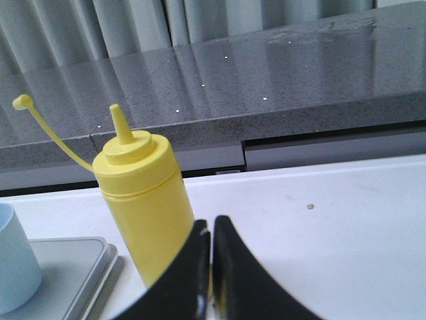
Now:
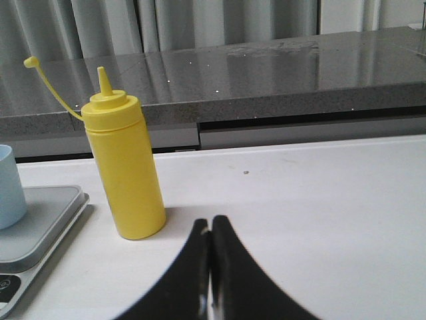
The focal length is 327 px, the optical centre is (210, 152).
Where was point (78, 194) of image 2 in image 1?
[104, 251]
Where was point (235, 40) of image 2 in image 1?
[274, 22]
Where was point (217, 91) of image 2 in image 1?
[264, 98]
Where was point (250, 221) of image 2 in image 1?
[330, 292]
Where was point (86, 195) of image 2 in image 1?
[113, 248]
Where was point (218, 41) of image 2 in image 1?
[255, 25]
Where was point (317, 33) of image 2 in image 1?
[374, 7]
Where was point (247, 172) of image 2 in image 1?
[312, 206]
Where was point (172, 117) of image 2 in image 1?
[210, 135]
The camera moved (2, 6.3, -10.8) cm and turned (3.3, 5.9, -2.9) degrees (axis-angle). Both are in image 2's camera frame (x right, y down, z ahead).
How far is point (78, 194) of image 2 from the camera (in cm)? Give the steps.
Same point in image 1: (104, 251)
Lens distortion: small
Corrected for the turn = (104, 251) rotated by (-3.3, -5.9, 2.9) degrees = (57, 270)
Disparity in y = 270 - 194 = 76 px
Pixels from centre = 270 - 152 = 118 px
Depth = (focal length × move down - pixels from centre × move ahead) / disparity = (327 × 6.3 - 118 × (-10.8)) / 76 = (2060.1 - (-1274.4)) / 76 = 3334.5 / 76 = 43.9 cm
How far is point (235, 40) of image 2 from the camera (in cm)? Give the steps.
Same point in image 1: (274, 22)
Lens distortion: small
Corrected for the turn = (274, 22) rotated by (-3.3, -5.9, 2.9) degrees = (244, 48)
Disparity in x = 244 - 235 = 9 px, too small to triangulate
Depth ≈ 114.0 cm
